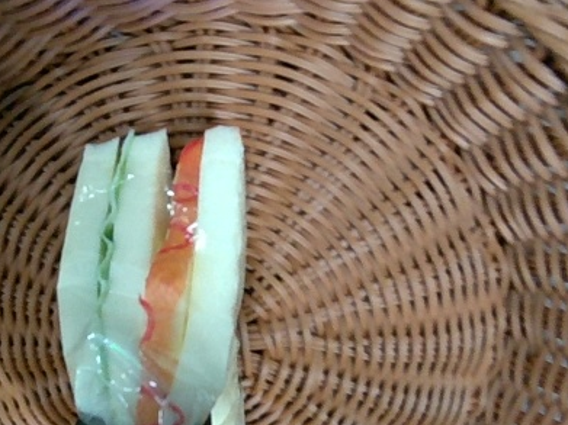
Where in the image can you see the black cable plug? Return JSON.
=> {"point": null}
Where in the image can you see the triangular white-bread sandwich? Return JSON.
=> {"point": [156, 314]}
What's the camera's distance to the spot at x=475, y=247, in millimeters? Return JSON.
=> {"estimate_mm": 201}
